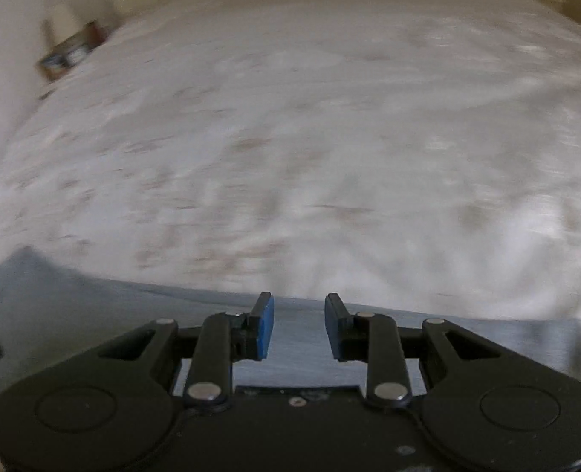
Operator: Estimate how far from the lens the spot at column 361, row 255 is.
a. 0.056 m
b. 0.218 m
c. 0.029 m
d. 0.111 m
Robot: b
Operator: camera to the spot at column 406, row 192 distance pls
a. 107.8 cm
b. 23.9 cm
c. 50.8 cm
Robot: b
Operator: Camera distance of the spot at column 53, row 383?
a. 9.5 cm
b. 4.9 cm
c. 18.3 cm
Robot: b
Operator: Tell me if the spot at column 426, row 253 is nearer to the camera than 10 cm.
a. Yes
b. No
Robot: b
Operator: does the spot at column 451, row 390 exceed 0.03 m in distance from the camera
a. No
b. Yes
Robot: b
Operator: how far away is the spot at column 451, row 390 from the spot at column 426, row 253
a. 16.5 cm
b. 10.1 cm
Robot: a
